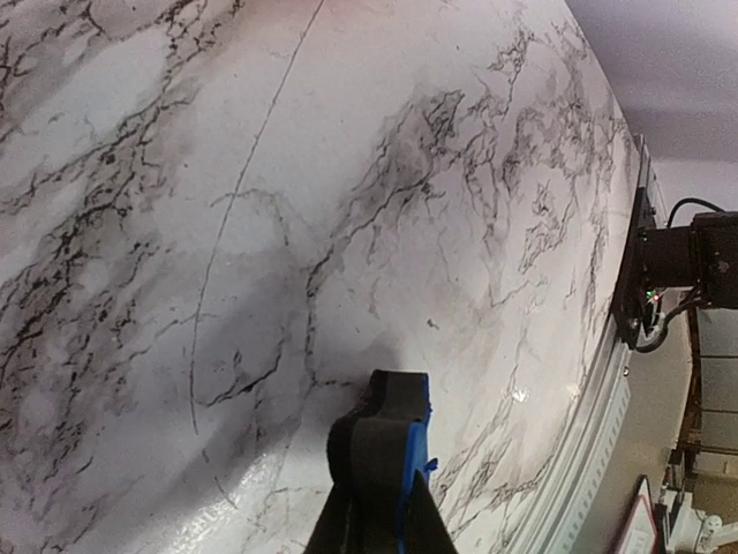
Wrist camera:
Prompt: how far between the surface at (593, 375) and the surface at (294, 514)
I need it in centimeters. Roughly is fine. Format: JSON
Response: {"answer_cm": 24}

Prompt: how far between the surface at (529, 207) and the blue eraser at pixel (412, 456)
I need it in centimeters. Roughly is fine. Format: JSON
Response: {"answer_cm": 18}

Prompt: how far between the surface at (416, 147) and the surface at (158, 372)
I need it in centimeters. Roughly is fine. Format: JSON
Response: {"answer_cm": 13}

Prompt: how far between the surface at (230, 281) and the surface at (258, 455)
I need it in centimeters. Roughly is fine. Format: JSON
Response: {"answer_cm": 6}

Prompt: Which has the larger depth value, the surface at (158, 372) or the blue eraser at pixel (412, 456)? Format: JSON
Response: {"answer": "surface at (158, 372)"}

